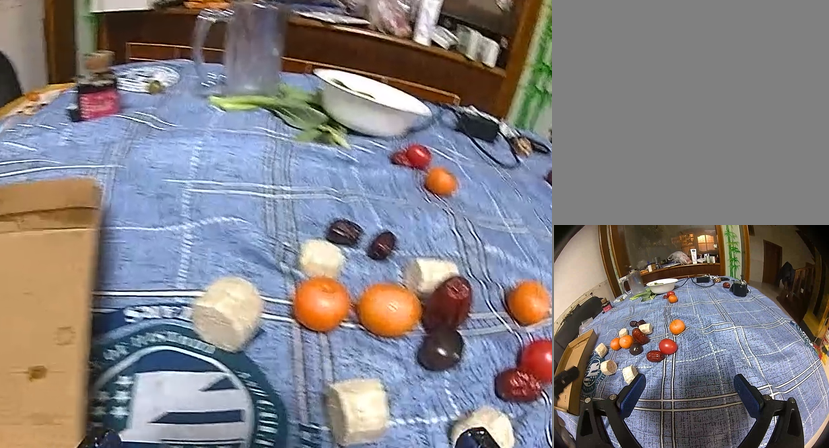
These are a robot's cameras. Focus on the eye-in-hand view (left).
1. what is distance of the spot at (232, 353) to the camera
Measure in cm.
The spot at (232, 353) sits about 21.1 cm away.
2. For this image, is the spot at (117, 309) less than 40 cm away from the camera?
yep
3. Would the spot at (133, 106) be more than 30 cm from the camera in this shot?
yep
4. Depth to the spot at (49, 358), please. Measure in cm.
Somewhere near 18.8 cm.
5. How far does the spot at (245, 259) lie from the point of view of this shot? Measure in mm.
About 280 mm from the camera.
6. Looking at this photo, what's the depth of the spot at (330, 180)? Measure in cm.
It's 39.3 cm away.
